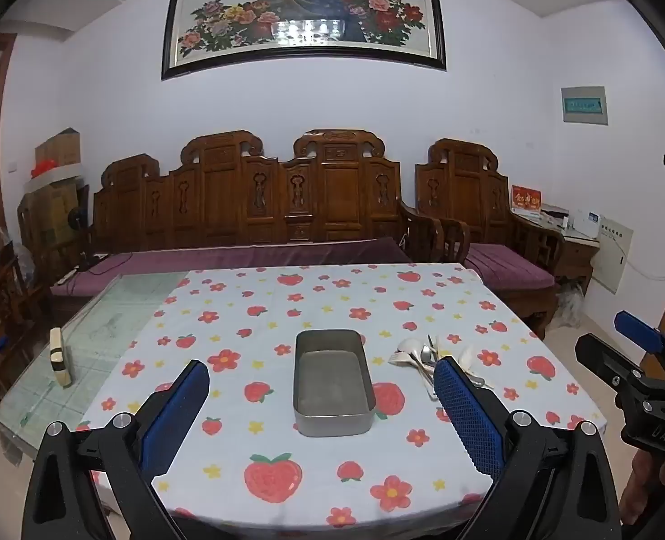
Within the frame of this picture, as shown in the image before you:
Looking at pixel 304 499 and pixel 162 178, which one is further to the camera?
pixel 162 178

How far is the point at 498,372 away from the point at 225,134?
1690 mm

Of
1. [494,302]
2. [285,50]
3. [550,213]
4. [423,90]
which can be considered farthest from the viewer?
[550,213]

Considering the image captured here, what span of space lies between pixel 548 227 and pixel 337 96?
1.464 m

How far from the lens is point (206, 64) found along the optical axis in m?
1.230

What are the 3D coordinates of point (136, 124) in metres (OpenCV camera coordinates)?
(-1.291, -0.996, 1.322)

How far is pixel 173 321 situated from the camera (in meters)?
0.628

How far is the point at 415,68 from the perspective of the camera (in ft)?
4.372

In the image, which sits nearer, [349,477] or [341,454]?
[349,477]

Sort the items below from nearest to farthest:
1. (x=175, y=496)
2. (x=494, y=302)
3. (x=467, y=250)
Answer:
(x=175, y=496), (x=494, y=302), (x=467, y=250)

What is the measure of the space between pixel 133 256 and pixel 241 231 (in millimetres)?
742

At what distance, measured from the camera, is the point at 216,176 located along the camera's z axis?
4.843 feet

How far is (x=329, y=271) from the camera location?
0.916 metres

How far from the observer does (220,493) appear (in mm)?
256

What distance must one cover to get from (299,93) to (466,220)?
1.270 meters

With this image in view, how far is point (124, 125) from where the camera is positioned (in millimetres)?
1307

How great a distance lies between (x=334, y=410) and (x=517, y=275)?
113.9cm

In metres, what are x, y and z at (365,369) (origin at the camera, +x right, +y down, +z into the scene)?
(0.057, 0.167, 0.444)

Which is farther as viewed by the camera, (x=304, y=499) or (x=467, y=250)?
(x=467, y=250)

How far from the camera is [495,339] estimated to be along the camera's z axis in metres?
0.570

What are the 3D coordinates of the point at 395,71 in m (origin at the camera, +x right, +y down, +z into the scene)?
(0.396, -1.212, 1.341)

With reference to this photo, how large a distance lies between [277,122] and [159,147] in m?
0.792

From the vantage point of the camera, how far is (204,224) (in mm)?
1512
